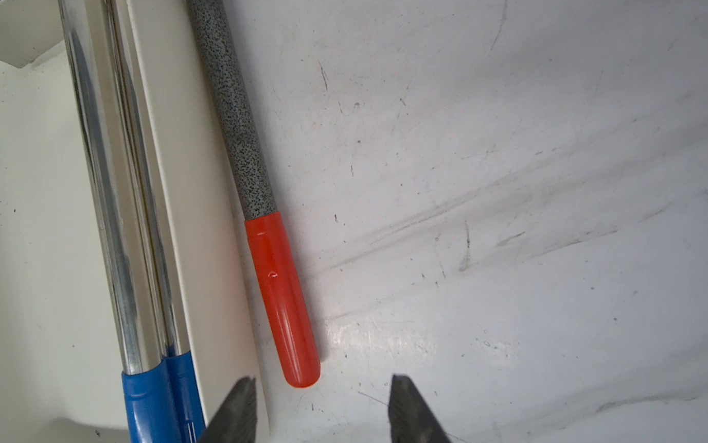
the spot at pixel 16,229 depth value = 27.8 cm
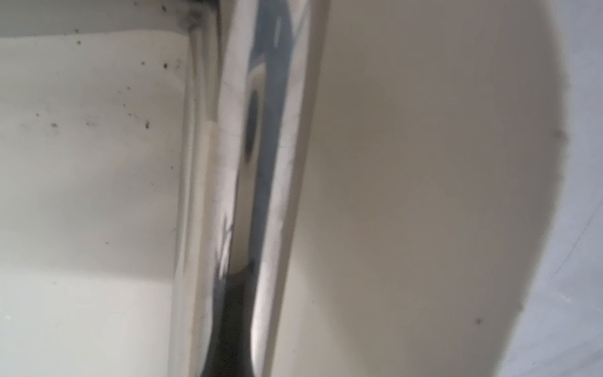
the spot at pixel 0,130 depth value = 8.2 cm
